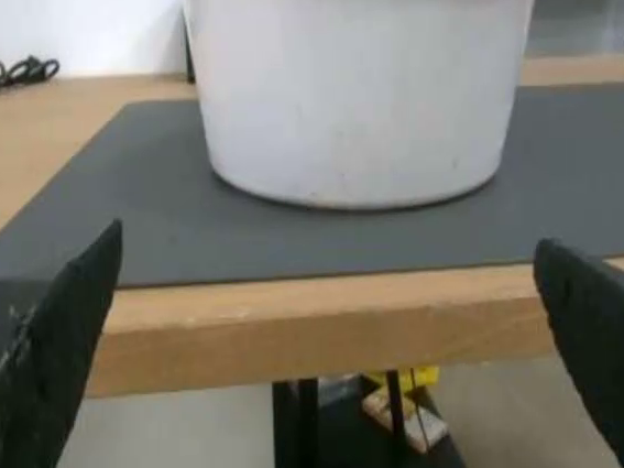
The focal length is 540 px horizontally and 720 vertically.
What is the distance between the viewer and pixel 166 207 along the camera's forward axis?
1.038 feet

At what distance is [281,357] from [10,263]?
0.459ft

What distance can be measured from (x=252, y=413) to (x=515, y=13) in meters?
0.814

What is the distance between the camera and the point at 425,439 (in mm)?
1296

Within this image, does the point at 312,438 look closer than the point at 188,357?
No

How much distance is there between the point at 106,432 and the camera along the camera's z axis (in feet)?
3.178

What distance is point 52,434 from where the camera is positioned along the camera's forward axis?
0.312 feet

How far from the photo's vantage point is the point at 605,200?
1.059 feet

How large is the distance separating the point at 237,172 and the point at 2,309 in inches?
8.95

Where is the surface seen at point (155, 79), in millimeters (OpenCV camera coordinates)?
(-224, -165, 762)

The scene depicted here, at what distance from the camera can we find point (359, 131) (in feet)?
0.917

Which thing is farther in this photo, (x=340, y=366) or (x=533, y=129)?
(x=533, y=129)

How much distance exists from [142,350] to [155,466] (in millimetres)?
865

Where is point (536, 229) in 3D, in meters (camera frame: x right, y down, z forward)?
(0.118, -0.002, 0.288)

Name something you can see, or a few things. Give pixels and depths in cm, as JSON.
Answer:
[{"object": "bowl", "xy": [362, 78], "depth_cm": 26.7}]

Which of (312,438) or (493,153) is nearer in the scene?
(493,153)

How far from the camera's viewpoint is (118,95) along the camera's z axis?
66.3 centimetres

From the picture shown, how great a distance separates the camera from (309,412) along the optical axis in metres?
1.251
